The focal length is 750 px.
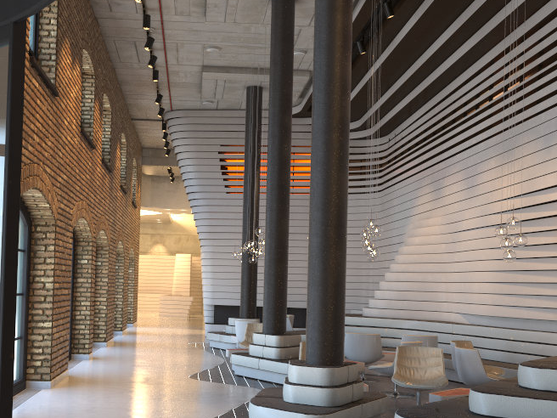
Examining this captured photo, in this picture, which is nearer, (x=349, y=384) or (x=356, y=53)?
(x=349, y=384)

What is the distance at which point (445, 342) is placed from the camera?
13.0 m

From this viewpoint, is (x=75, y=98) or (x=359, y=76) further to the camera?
(x=359, y=76)

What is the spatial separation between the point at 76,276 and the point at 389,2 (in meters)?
7.16

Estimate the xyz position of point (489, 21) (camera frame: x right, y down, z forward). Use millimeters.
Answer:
(3177, -2815, 11823)

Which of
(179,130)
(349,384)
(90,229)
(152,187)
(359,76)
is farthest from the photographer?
(152,187)

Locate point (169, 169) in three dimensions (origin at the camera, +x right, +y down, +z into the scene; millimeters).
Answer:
(-4338, -1560, 29691)

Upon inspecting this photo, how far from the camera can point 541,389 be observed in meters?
5.63

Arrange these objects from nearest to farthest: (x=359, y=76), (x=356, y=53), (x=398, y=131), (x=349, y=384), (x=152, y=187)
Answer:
(x=349, y=384)
(x=356, y=53)
(x=359, y=76)
(x=398, y=131)
(x=152, y=187)

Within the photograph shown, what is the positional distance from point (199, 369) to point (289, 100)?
4.68 meters

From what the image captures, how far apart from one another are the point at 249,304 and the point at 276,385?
5.92 meters

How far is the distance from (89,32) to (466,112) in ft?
22.3

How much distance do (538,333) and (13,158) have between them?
986 centimetres

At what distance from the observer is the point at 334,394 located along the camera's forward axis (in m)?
6.87

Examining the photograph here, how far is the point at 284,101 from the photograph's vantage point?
11.9 m

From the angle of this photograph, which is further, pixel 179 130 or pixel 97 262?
pixel 179 130

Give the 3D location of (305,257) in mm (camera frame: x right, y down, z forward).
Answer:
(703, 1281, 19931)

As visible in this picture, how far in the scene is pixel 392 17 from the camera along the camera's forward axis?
12799 millimetres

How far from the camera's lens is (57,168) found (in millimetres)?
9920

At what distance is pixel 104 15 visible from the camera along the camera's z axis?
13339 mm

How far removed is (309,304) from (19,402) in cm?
383

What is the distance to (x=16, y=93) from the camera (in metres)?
2.88

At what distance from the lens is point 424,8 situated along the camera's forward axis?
1198cm
